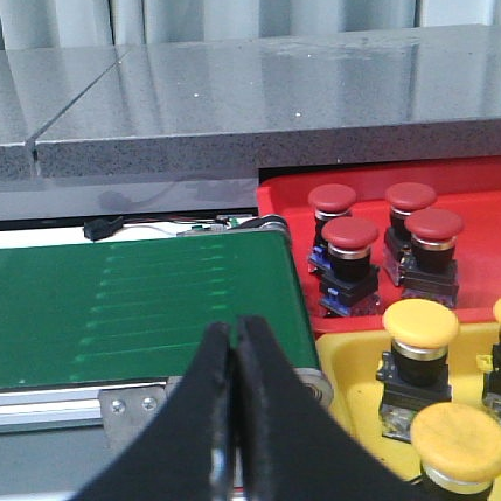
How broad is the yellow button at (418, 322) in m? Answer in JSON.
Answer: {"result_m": 0.037}
